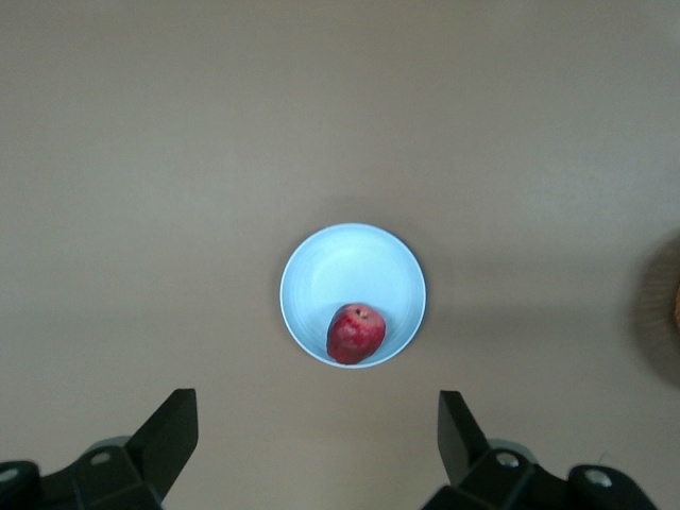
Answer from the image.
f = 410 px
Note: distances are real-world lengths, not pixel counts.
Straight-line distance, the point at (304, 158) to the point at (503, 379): 42.4 cm.
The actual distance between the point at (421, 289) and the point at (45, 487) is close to 49.6 cm.
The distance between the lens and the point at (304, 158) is 57.6 cm.
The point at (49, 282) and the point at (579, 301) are 77.1 cm apart.
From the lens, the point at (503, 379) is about 58.9 cm away.
